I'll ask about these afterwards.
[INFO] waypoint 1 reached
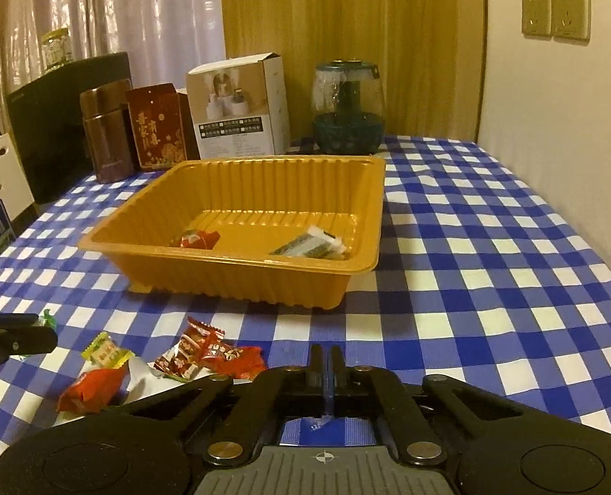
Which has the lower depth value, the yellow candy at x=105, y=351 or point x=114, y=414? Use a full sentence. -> Of the yellow candy at x=105, y=351 and point x=114, y=414, the lower depth value goes to point x=114, y=414.
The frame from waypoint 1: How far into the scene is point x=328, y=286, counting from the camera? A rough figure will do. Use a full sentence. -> Measured from the camera, point x=328, y=286 is 243 millimeters away.
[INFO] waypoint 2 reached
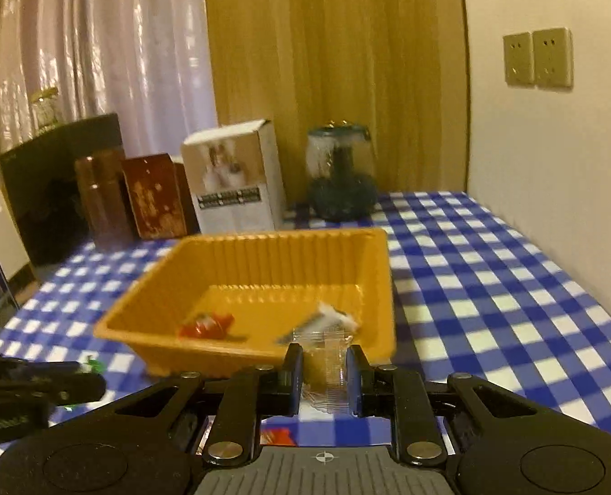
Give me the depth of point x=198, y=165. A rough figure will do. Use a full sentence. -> Point x=198, y=165 is at a depth of 517 millimeters.
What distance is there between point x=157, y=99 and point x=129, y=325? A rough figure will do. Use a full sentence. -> distance from point x=157, y=99 to point x=129, y=325 is roughly 1394 millimeters
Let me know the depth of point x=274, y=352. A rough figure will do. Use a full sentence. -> The distance from the camera to point x=274, y=352 is 231 millimeters.
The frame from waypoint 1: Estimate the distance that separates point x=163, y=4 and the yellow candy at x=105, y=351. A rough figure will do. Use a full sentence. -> Between point x=163, y=4 and the yellow candy at x=105, y=351, the distance is 1582 millimeters.
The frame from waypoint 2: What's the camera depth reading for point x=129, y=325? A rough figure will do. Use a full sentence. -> Point x=129, y=325 sits 309 millimeters from the camera.
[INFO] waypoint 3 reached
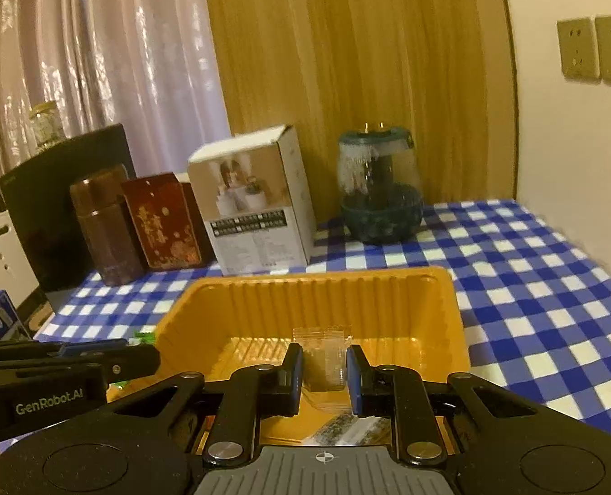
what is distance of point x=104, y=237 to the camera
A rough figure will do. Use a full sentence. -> The range from the camera to point x=104, y=237 is 497 millimeters.
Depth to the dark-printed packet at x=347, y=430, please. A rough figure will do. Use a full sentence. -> The dark-printed packet at x=347, y=430 lies at roughly 212 millimeters from the camera.
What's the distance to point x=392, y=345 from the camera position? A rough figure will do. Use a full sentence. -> The camera sees point x=392, y=345 at a depth of 309 millimeters.
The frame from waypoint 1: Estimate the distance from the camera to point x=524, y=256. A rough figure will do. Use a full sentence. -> The photo places point x=524, y=256 at a depth of 306 millimeters.
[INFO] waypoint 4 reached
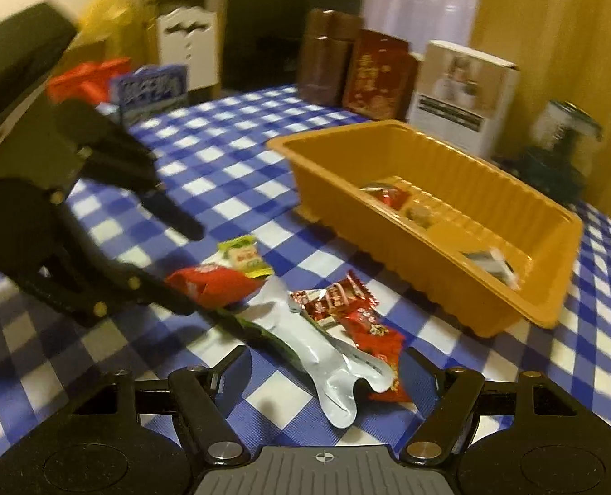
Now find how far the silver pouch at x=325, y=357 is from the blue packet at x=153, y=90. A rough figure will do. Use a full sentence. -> Measured point to point, the blue packet at x=153, y=90 and the silver pouch at x=325, y=357 are 937 millimeters apart.
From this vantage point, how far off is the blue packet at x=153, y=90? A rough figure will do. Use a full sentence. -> From the lens, the blue packet at x=153, y=90 is about 823 millimeters away.
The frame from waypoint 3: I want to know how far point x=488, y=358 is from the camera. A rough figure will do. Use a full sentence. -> Seen from the camera, point x=488, y=358 lies at a depth of 264 millimeters.
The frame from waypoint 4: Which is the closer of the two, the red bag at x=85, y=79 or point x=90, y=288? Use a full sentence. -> The nearer to the camera, of the red bag at x=85, y=79 and point x=90, y=288, is point x=90, y=288.
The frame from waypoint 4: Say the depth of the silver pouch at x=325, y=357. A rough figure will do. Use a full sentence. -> The camera's distance to the silver pouch at x=325, y=357 comes out to 177 millimeters.
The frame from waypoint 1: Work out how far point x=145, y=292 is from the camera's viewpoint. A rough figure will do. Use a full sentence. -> The distance from the camera to point x=145, y=292 is 310 millimeters.
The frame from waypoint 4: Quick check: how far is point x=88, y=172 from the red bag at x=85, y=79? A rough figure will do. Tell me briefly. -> Straight-line distance, point x=88, y=172 to the red bag at x=85, y=79: 1106 millimeters.
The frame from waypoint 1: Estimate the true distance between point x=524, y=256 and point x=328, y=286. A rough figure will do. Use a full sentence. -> The segment joining point x=524, y=256 and point x=328, y=286 has a length of 226 millimeters.
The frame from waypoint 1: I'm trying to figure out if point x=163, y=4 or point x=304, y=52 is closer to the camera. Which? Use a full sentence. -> When point x=163, y=4 and point x=304, y=52 are compared by distance to the camera, the closer is point x=304, y=52.
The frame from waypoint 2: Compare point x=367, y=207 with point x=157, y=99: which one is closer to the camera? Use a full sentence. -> Comparing point x=367, y=207 and point x=157, y=99, the smaller distance from the camera belongs to point x=367, y=207.
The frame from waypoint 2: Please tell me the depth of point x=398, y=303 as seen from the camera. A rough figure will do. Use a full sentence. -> Seen from the camera, point x=398, y=303 lies at a depth of 366 millimeters.
